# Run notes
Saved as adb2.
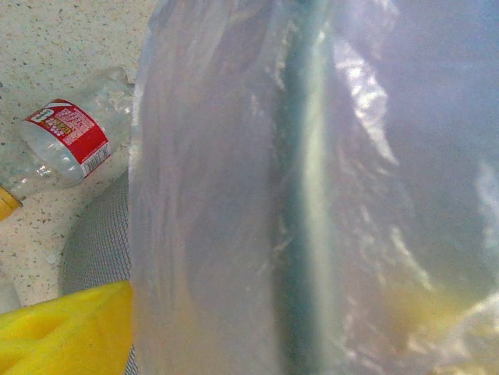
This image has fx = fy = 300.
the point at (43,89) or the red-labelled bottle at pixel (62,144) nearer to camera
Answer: the red-labelled bottle at pixel (62,144)
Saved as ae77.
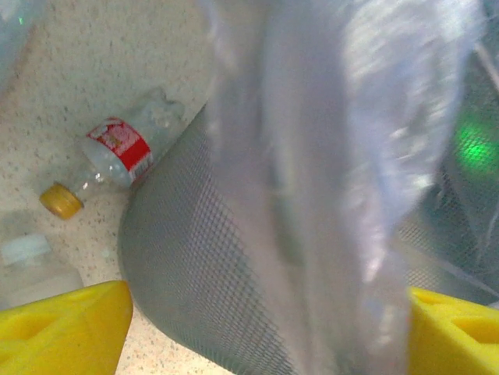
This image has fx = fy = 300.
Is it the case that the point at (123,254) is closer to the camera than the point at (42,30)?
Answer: yes
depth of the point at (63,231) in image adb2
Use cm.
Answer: about 26.3cm
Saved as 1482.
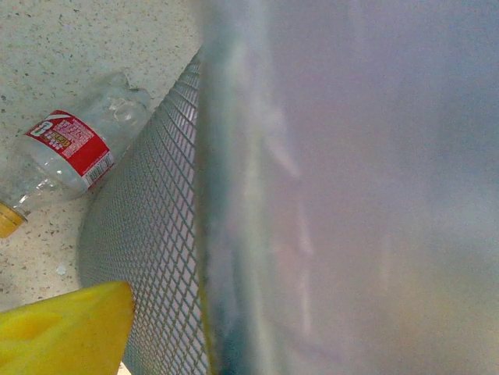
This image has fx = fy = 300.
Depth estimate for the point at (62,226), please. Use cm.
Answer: about 26.0cm
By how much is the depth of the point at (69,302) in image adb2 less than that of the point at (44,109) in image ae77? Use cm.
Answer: 22.2cm
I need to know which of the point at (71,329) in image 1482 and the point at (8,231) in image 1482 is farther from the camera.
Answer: the point at (8,231) in image 1482
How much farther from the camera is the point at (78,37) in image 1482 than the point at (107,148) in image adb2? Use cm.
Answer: 4.4cm
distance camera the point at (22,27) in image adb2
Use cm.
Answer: about 27.5cm
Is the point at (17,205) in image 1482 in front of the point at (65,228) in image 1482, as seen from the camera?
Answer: yes
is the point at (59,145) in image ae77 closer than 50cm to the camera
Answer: yes
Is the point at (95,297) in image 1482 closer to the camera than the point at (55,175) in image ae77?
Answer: yes
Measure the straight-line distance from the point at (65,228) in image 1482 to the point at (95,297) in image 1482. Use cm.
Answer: about 21.9cm
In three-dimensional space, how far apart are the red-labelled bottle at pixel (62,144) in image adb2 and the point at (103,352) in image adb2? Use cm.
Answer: about 19.5cm
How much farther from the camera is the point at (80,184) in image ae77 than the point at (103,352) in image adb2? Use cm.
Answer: 18.6cm
